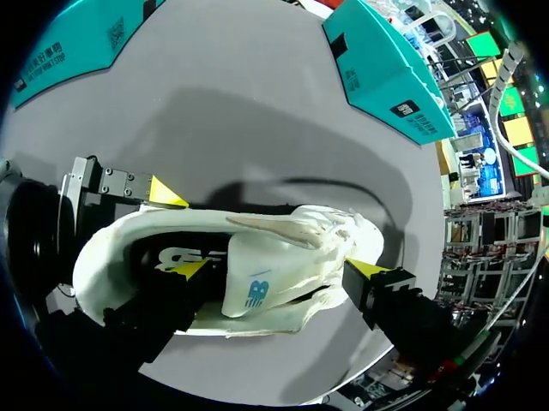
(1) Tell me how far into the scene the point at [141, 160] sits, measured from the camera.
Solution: 0.145 meters
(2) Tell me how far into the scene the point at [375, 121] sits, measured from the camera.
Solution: 0.316 meters
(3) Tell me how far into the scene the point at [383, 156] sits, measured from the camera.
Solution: 0.313 meters
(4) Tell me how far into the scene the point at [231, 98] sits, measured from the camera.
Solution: 0.193 meters
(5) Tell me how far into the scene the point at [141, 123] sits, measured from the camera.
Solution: 0.145 meters
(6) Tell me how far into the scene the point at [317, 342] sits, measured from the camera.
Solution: 0.211 meters
